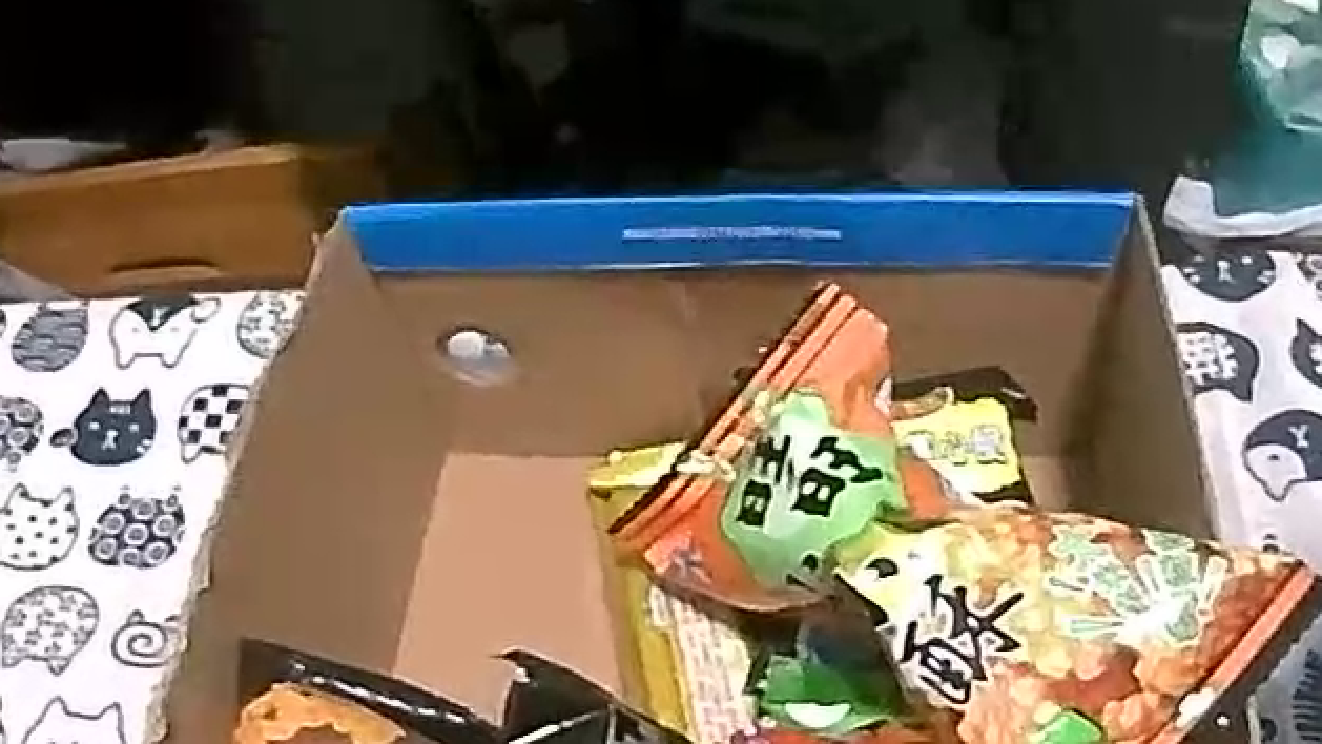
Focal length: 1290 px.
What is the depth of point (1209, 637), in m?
0.24
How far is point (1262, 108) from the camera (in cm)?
50.9
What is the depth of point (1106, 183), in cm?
52.4
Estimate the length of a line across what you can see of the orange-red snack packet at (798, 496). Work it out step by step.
Physical size ≈ 7.1 cm
Edges: (706, 602), (890, 392)
Size in the image = √((890 − 706)² + (602 − 392)²) = 279 px
